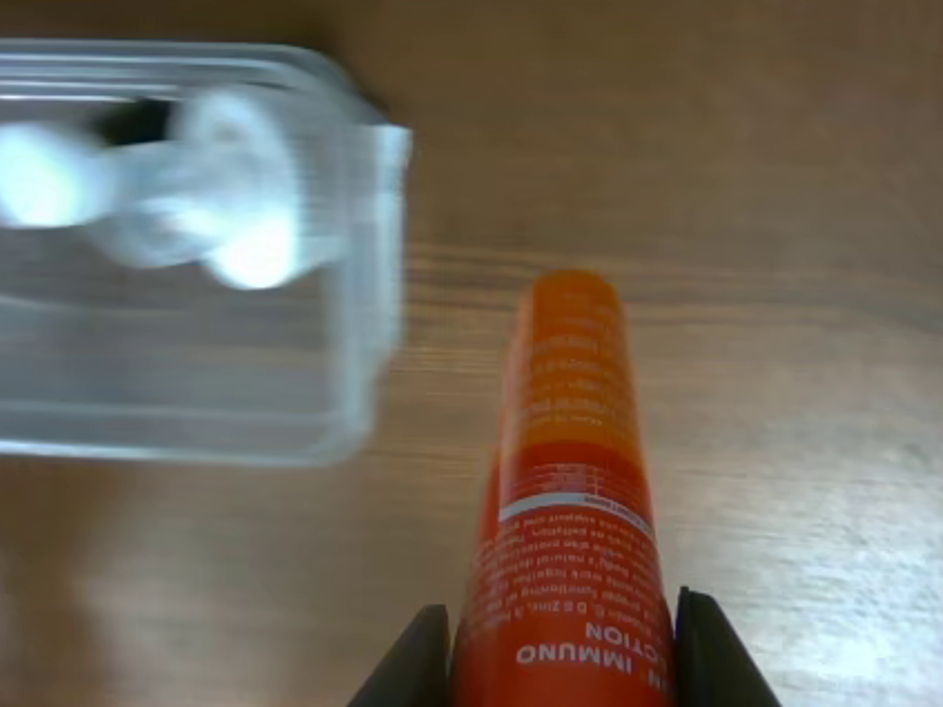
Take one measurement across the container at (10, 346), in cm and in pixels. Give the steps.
Physical size ≈ 19.8 cm
Opposite edges: (103, 455), (115, 43)
Apparent size = √((115 - 103)² + (455 - 43)²) = 412 px
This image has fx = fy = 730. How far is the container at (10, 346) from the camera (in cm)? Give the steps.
Depth = focal length × physical size / apparent size = 730 × 19.8 / 412 = 35.1 cm
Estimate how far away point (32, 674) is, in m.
0.424
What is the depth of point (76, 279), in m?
0.342
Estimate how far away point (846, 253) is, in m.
0.308
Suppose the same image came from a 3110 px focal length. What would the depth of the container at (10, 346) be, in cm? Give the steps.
Depth = focal length × physical size / apparent size = 3110 × 19.8 / 412 = 149.5 cm
